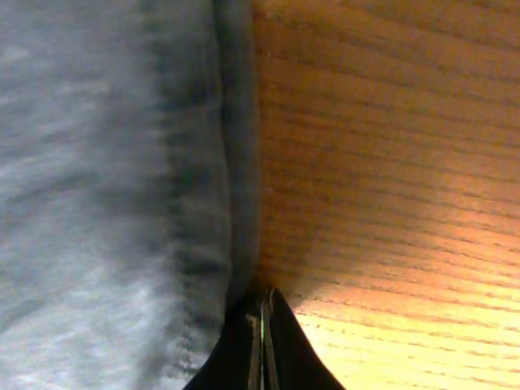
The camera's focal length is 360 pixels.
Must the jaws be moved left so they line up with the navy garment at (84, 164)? Yes.
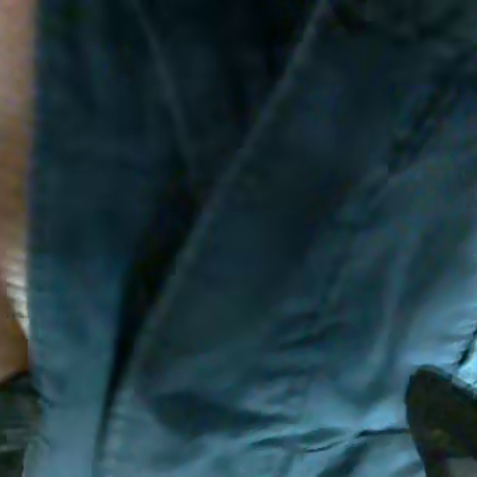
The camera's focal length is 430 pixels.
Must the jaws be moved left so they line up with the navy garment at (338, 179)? No.
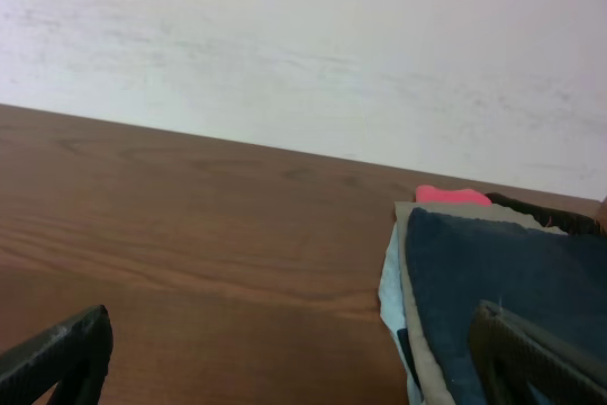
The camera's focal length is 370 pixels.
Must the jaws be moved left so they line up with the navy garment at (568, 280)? No.
